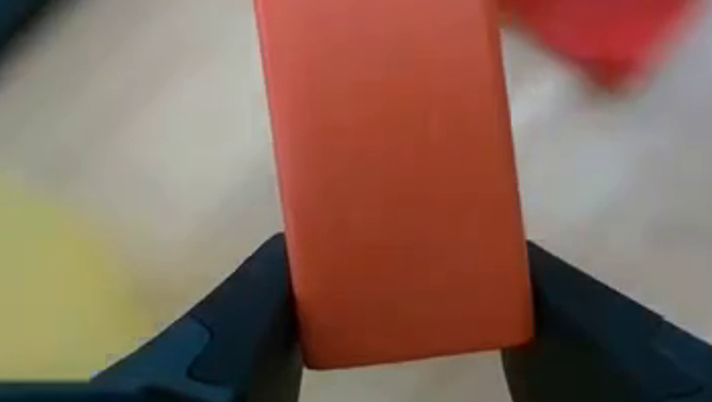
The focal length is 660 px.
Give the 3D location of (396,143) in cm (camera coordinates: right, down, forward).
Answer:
(0.5, -0.7, 7.7)

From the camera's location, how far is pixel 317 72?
0.250 feet

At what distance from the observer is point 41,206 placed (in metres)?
0.24

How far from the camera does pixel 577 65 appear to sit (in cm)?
21.8

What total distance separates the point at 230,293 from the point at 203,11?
0.587ft

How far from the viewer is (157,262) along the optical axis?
0.23 meters

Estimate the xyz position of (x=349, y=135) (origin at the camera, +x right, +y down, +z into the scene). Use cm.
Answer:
(-0.1, -0.8, 7.7)

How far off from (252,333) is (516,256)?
3.2 cm

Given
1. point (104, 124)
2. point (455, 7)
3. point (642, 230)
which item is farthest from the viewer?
point (104, 124)

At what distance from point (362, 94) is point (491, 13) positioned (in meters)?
0.02

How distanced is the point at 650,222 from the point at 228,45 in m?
0.15

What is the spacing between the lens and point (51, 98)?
24.0cm

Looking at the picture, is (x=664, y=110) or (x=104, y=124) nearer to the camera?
(x=664, y=110)

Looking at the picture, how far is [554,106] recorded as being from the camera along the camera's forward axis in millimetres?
220

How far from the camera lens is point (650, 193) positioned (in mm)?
214

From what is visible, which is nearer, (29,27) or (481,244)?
(481,244)

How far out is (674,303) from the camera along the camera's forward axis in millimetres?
211

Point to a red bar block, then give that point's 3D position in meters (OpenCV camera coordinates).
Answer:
(390, 90), at (0.004, -0.013, 0.076)
